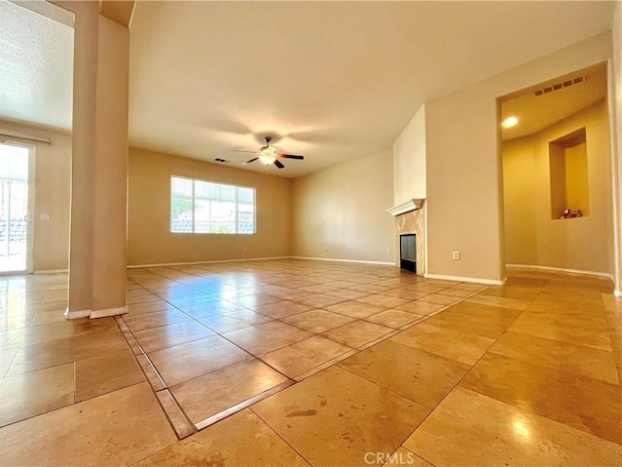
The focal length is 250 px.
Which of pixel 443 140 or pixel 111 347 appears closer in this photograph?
pixel 111 347

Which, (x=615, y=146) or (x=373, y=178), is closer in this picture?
(x=615, y=146)

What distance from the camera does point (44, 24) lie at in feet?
8.59

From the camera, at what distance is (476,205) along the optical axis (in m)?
3.60

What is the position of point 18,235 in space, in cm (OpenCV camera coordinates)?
(-554, 4, 468)

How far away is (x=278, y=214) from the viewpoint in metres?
8.85

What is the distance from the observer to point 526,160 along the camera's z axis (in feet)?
16.9

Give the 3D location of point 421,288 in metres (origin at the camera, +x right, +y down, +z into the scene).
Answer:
(1.46, 0.72, 3.25)

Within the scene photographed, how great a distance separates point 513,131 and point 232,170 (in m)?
7.03

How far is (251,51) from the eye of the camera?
2.90 meters

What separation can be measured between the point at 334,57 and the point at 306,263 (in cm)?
499

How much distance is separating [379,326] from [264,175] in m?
7.39

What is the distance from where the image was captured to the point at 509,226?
5338mm

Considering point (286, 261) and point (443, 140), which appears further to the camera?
point (286, 261)

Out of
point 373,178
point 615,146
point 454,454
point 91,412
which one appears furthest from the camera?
point 373,178

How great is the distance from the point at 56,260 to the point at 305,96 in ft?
19.2

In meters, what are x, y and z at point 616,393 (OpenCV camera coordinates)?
(1.26, 0.66, 1.02)

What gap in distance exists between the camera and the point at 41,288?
3409 millimetres

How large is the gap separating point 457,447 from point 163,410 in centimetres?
101

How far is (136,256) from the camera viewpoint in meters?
6.02

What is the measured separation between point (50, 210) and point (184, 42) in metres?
4.69

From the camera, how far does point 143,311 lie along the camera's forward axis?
227cm

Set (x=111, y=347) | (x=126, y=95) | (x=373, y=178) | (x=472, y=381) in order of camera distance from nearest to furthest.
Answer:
(x=472, y=381), (x=111, y=347), (x=126, y=95), (x=373, y=178)
